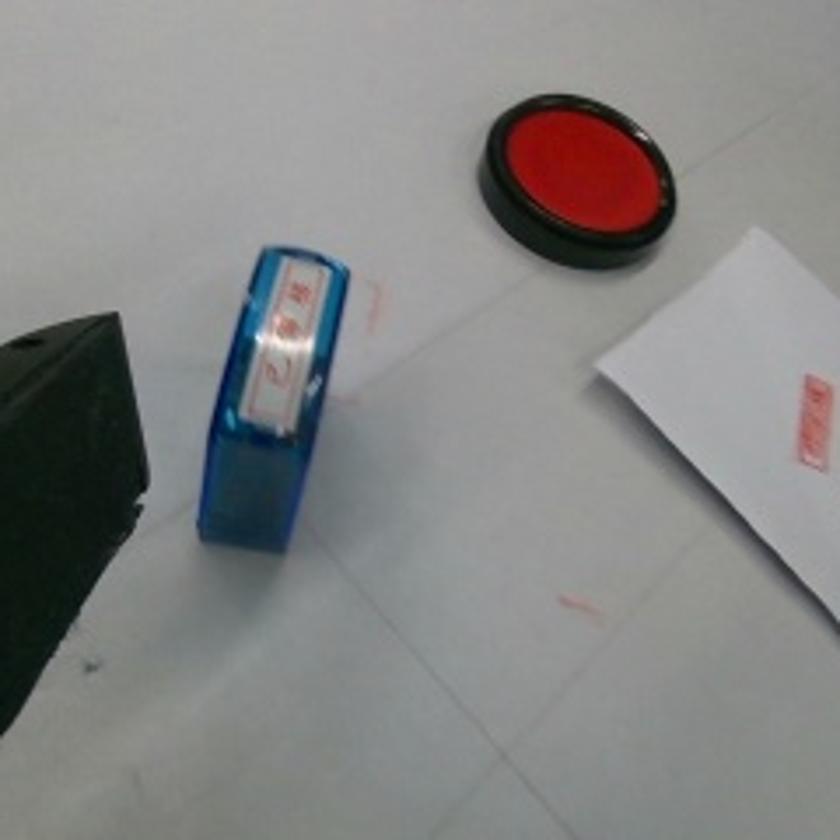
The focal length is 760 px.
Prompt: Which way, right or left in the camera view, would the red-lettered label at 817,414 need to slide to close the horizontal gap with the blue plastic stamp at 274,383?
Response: Left.

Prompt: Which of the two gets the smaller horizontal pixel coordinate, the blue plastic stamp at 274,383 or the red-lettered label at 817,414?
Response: The blue plastic stamp.

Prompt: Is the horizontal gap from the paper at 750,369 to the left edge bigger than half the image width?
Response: Yes.

